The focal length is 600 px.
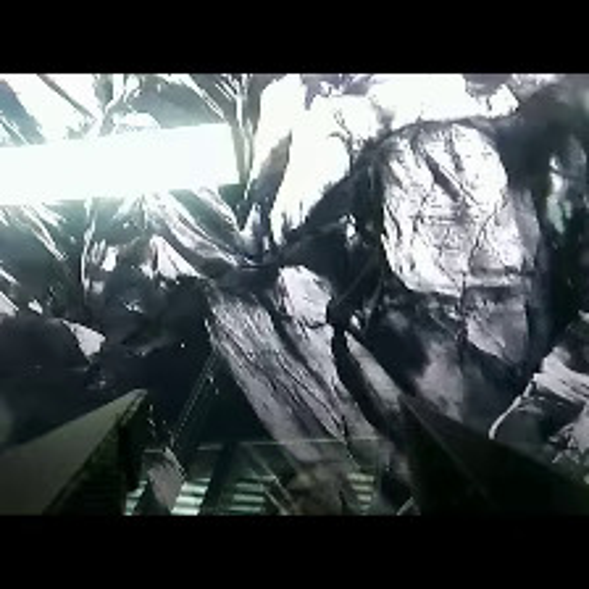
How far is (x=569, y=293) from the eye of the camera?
0.29 metres

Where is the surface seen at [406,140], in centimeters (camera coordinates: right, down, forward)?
(6.7, -8.4, 27.1)

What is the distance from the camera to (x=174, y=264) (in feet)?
1.05

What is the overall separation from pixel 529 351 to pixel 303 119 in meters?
0.16

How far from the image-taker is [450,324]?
1.014ft

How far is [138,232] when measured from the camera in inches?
12.41

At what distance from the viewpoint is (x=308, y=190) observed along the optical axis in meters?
0.29

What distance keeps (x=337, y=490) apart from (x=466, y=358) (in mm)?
117

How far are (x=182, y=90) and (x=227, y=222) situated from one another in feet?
0.21

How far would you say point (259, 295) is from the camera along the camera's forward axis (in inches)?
12.63

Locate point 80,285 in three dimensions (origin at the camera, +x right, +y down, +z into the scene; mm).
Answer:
(-98, -23, 337)

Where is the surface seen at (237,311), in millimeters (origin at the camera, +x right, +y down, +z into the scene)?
(-10, -8, 327)

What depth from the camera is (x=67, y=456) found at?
0.288ft

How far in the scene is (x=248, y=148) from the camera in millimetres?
285

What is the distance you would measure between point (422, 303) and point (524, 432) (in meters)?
0.10

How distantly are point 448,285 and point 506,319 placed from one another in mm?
34

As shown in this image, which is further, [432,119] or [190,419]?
[190,419]

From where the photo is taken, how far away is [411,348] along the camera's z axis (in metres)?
0.32
